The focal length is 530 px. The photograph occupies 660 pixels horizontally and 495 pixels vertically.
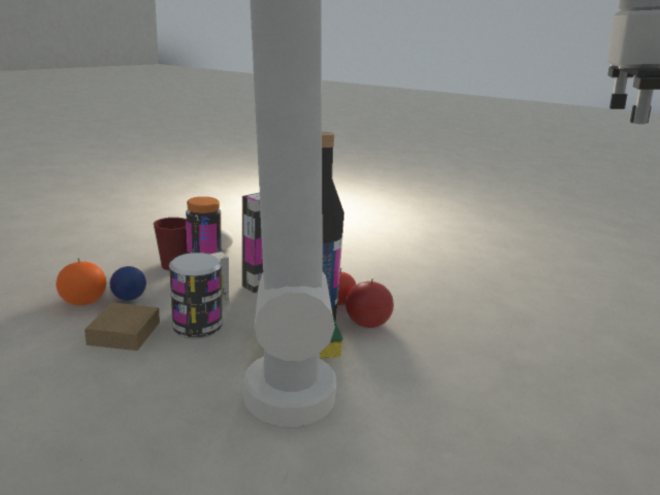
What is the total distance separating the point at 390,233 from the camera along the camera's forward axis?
1257 millimetres

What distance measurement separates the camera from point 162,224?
995 mm

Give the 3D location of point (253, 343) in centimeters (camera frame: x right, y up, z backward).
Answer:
(-11.3, -14.2, -77.7)

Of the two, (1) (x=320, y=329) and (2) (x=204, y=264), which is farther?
(2) (x=204, y=264)

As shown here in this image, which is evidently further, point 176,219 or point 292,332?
point 176,219

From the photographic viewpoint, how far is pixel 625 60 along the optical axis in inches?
20.28

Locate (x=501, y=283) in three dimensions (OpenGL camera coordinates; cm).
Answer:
(33.8, -7.0, -103.7)

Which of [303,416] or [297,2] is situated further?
[303,416]

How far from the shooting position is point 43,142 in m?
1.89

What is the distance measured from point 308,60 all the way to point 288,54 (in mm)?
21

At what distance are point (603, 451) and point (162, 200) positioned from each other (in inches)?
44.41

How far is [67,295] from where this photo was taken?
2.667ft

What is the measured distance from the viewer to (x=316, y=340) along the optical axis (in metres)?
0.58

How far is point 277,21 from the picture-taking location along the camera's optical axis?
0.47 metres

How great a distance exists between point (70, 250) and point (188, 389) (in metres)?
0.53

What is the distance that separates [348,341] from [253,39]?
465mm

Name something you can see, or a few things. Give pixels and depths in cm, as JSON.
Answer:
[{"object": "box", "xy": [123, 326], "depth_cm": 74.6}, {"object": "can", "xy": [196, 295], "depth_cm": 74.8}, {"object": "ball", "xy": [128, 283], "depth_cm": 84.1}, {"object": "cup", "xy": [170, 239], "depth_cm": 95.5}]

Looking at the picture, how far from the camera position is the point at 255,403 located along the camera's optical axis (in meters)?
0.62
